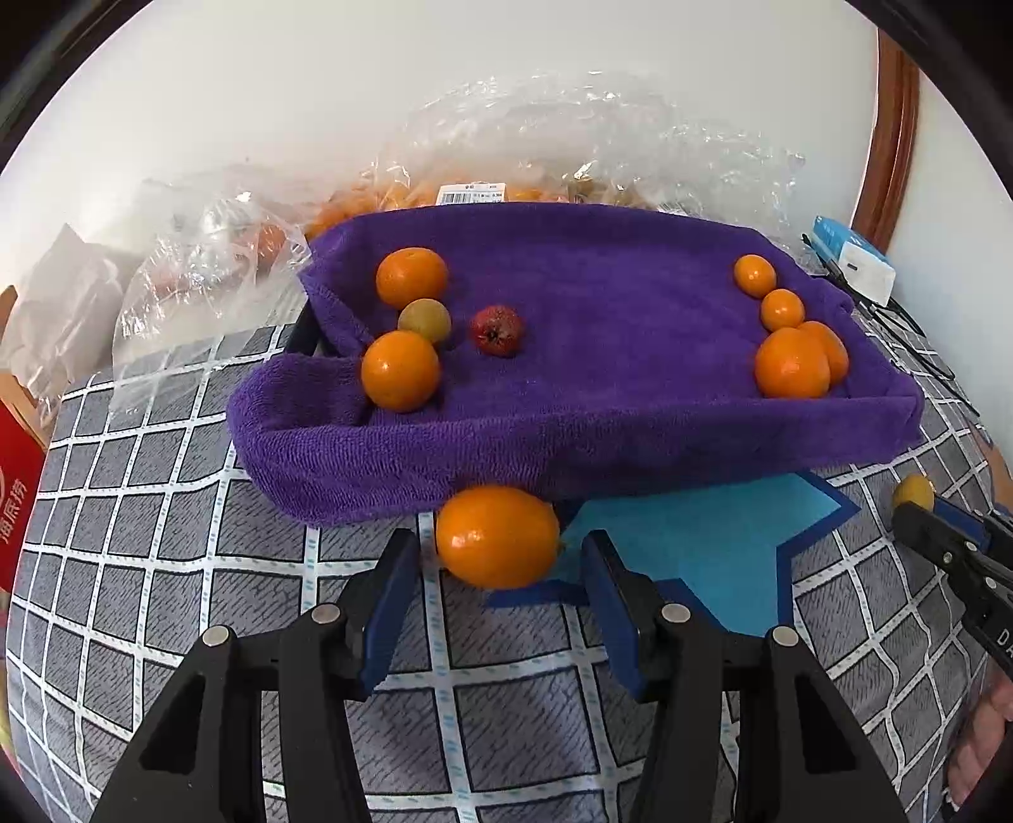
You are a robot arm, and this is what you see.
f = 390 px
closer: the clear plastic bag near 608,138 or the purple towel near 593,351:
the purple towel
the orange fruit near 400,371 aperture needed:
3.1 centimetres
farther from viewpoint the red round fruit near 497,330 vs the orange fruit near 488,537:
the red round fruit
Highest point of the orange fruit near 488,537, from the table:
2.5 centimetres
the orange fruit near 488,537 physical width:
3.4 centimetres
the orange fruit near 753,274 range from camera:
21.6 centimetres
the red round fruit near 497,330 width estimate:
2.4 centimetres
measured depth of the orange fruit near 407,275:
18.1 centimetres
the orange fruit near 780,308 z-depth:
18.5 centimetres
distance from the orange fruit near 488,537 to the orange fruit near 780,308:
22.3 centimetres
